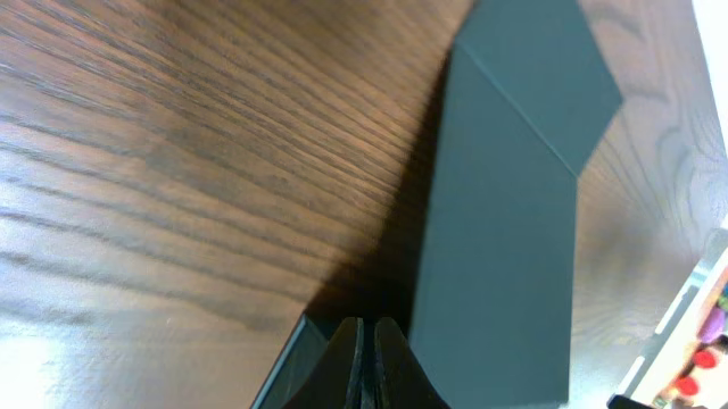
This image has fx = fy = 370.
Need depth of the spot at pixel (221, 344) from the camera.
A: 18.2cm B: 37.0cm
A
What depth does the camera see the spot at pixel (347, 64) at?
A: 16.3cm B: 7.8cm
A
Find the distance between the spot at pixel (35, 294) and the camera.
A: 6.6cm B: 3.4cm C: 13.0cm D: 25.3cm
C
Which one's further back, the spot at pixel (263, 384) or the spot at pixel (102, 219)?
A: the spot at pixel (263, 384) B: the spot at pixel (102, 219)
A
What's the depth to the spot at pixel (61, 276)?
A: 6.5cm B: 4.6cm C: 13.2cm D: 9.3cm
C
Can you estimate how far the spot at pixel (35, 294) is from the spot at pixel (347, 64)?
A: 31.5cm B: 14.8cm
B
